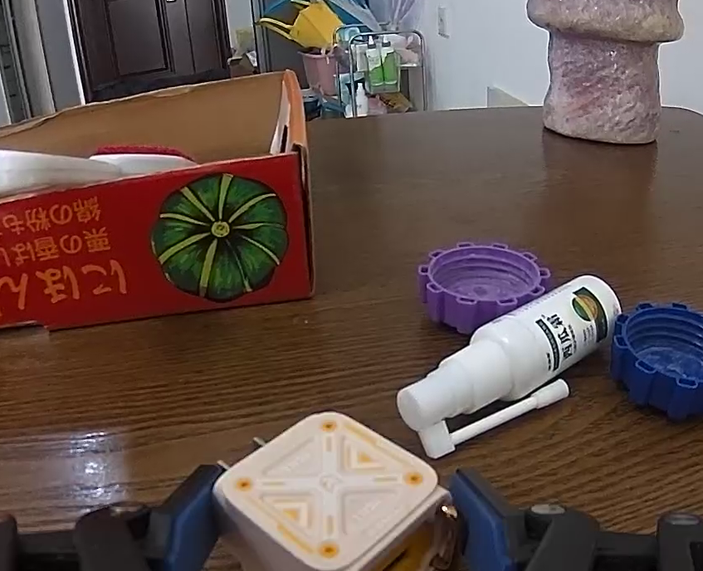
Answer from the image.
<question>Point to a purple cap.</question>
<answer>(482, 283)</answer>
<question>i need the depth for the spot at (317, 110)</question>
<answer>I'd estimate 2622 mm.</answer>
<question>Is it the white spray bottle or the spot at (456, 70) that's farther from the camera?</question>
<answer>The spot at (456, 70), by depth.</answer>
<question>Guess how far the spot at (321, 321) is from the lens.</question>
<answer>That's 265 mm.</answer>
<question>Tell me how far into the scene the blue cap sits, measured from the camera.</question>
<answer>213 mm from the camera.</answer>
